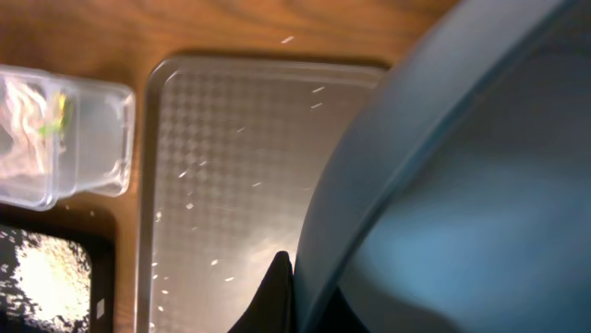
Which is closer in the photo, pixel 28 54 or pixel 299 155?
pixel 299 155

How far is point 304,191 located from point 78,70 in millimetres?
338

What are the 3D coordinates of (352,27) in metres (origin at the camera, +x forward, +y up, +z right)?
(0.306, 0.141, 0.061)

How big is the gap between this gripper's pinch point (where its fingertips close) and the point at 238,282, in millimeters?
296

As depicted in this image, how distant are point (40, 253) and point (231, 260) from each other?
12.01 inches

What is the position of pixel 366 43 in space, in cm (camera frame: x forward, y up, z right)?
(30.4, 12.4, 7.5)

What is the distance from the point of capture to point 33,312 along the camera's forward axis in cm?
45.0

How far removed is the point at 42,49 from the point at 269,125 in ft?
1.116

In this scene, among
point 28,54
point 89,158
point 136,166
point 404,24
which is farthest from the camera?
point 28,54

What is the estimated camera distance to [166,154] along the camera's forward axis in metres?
0.369

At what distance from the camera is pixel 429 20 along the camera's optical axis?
288 mm

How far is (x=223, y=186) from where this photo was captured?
35.5cm

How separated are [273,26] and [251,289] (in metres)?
0.303

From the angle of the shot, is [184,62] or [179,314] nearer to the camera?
[184,62]

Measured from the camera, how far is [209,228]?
0.365 meters

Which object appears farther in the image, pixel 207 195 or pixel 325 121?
pixel 207 195

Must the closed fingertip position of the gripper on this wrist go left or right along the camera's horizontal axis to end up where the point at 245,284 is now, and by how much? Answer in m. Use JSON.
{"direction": "left", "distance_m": 0.057}

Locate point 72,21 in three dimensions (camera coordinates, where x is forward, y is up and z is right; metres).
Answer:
(0.388, 0.187, -0.288)

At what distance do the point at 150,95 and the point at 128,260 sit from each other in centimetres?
22.1

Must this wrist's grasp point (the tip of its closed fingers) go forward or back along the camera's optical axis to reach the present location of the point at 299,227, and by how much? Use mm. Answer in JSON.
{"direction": "forward", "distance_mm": 243}

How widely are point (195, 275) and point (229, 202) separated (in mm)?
109

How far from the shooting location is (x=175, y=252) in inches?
14.97

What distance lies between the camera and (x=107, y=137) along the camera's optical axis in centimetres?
37.3

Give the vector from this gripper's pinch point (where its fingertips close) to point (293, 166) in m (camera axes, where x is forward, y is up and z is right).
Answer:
(0.237, 0.034, 0.001)

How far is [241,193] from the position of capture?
1.148 feet

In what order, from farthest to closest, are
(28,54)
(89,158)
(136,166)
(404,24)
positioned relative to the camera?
1. (28,54)
2. (136,166)
3. (89,158)
4. (404,24)

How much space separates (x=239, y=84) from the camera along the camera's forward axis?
337 mm
